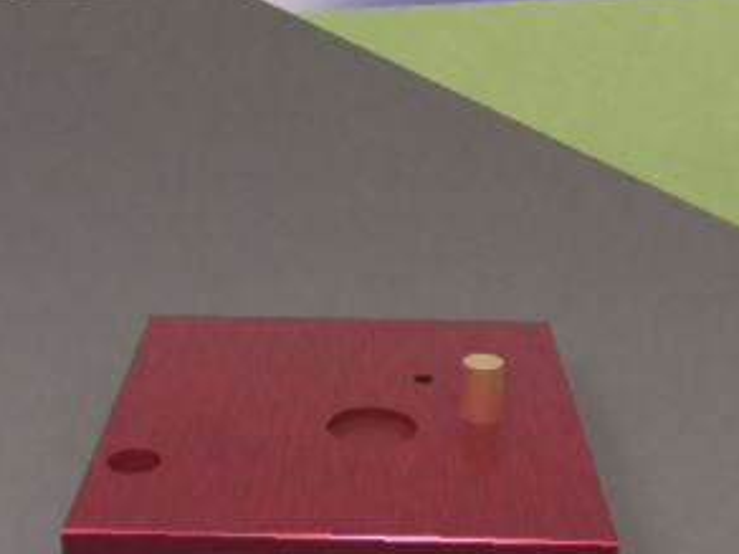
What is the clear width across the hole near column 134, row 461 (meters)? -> 0.017 meters
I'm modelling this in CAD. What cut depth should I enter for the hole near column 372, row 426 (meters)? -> 0.004 meters
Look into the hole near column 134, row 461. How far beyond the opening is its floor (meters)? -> 0.004 meters
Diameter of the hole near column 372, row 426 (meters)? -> 0.029 meters
